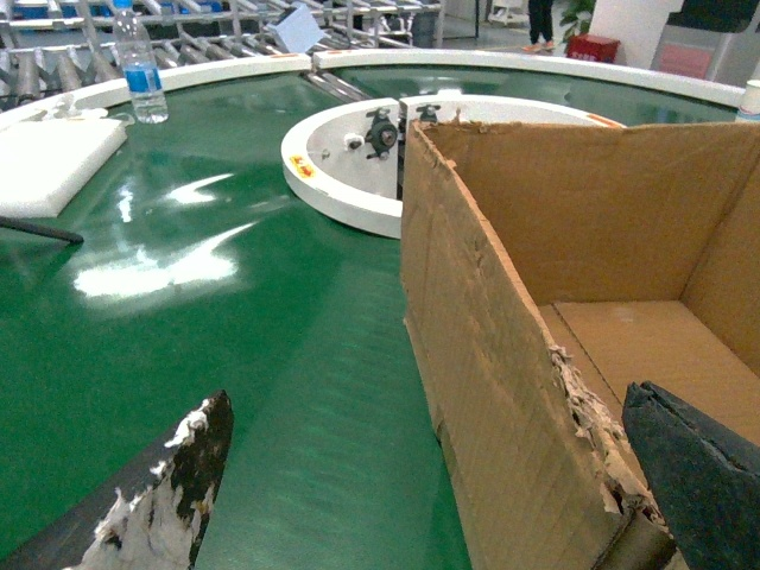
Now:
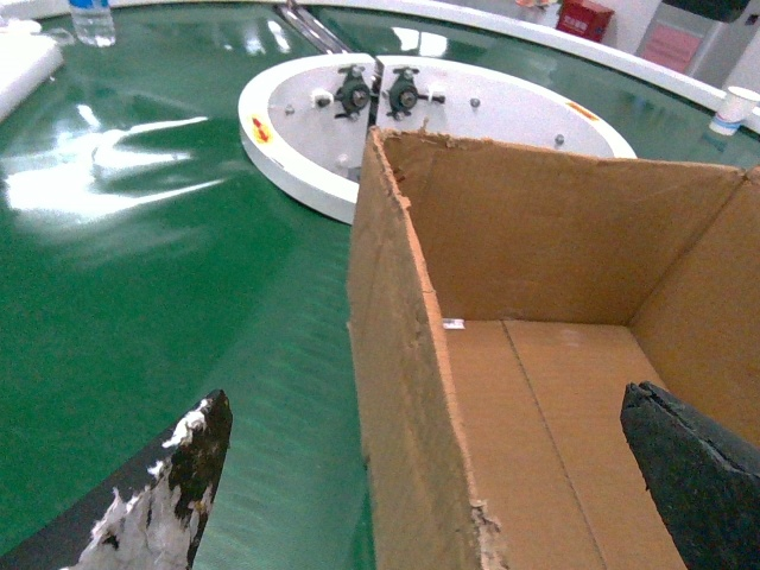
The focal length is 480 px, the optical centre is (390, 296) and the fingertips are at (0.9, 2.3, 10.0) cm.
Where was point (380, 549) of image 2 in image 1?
[464, 501]
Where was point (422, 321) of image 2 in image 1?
[481, 245]
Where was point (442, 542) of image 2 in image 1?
[527, 414]
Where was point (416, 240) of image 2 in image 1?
[466, 188]
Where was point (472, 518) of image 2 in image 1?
[553, 362]
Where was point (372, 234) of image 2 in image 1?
[422, 210]
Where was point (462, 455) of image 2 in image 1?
[536, 320]
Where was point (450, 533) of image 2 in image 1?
[533, 399]
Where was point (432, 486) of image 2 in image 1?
[512, 376]
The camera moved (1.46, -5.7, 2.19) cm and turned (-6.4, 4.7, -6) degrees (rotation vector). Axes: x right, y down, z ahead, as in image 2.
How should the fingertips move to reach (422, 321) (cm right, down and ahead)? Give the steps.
In image 1: (481, 245)
Lens distortion: small
With the camera's turn undone = (481, 245) rotated by (6.4, -4.7, 6) degrees = (450, 199)
Parallax in y = 199 − 321 = -122 px
Pixels from centre = 199 − 296 = -97 px
Depth = (focal length × move down − pixels from centre × move ahead) / parallax = (480 × (-5.7) − (-97) × 2.19) / (-122) = (-2736 − (-212.43)) / (-122) = -2523.57 / (-122) = 20.7 cm
Right of the camera = (x − centre x) × depth / focal length = (422 − 390) × 20.7 / 480 = 1.4 cm
Down from the camera = (y − centre y) × depth / focal length = (321 − 296) × 20.7 / 480 = 1.1 cm
From the fingertips = (right, down, depth) − fingertips = (1.4, 1.1, 20.7) − (0.9, 2.3, 10.0) = (0.5, -1.2, 10.7) cm
Between the fingers? no
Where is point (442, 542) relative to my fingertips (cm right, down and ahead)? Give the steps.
In image 1: (527, 414)
Lens distortion: small
With the camera's turn undone = (527, 414) rotated by (6.4, -4.7, 6) degrees = (473, 368)
Parallax in y = 368 − 542 = -174 px
Pixels from centre = 368 − 296 = 72 px
Depth = (focal length × move down − pixels from centre × move ahead) / parallax = (480 × (-5.7) − 72 × 2.19) / (-174) = (-2736 − 157.68) / (-174) = -2893.68 / (-174) = 16.6 cm
Right of the camera = (x − centre x) × depth / focal length = (442 − 390) × 16.6 / 480 = 1.8 cm
Down from the camera = (y − centre y) × depth / focal length = (542 − 296) × 16.6 / 480 = 8.5 cm
From the fingertips = (right, down, depth) − fingertips = (1.8, 8.5, 16.6) − (0.9, 2.3, 10.0) = (0.9, 6.2, 6.6) cm
Between the fingers? no
